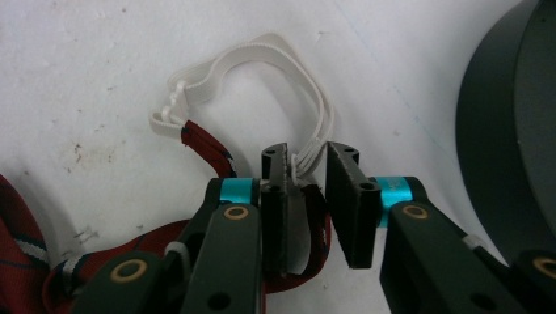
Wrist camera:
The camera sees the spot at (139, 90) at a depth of 5 in.
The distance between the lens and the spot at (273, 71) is 5 in.
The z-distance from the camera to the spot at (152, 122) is 4 in.
